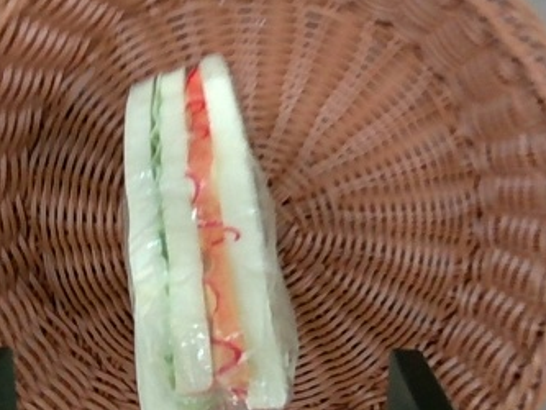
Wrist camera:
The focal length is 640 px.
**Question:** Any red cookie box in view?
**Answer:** No

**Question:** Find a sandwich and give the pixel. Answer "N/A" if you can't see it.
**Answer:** (202,245)

